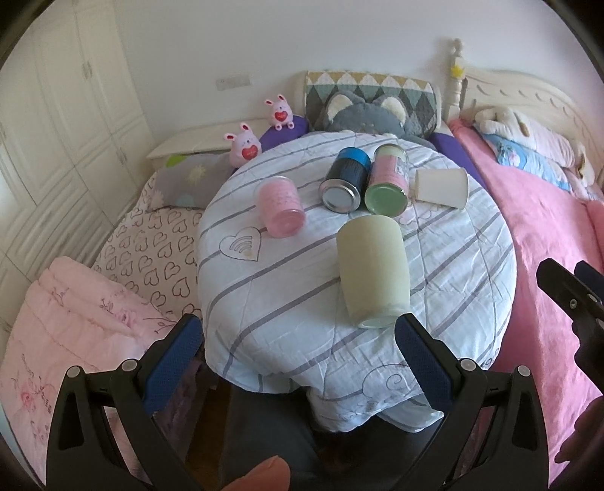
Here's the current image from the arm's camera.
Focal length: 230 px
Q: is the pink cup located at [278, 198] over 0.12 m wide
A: No
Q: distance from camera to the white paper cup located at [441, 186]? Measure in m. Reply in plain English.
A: That's 0.307 m.
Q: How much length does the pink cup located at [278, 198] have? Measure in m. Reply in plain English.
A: I'd guess 0.089 m.
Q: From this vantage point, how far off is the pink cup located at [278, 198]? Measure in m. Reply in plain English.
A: 0.307 m from the camera.
